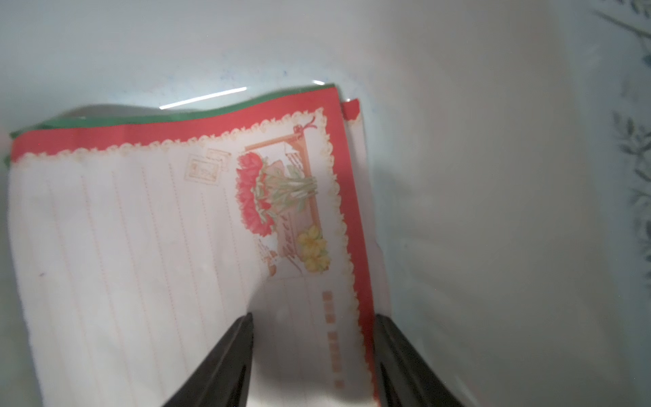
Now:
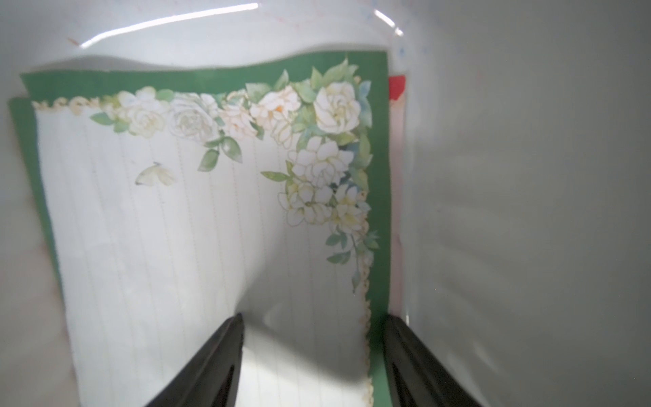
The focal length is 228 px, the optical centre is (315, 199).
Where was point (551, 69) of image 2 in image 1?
[456, 90]
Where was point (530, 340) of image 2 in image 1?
[489, 345]
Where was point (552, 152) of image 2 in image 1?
[472, 160]
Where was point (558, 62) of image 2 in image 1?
[461, 84]
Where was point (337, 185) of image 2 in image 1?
moved
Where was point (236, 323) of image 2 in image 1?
on the gripper
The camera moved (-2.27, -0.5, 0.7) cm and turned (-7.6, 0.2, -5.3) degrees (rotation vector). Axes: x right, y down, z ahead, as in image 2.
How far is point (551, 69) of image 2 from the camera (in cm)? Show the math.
Same point in image 1: (456, 90)
Lens distortion: small, but non-square pixels can throw off triangulation
Estimated depth ≈ 8.2 cm
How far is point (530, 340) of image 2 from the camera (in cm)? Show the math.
Same point in image 1: (489, 345)
Lens distortion: small, but non-square pixels can throw off triangulation
Estimated depth ≈ 9.6 cm
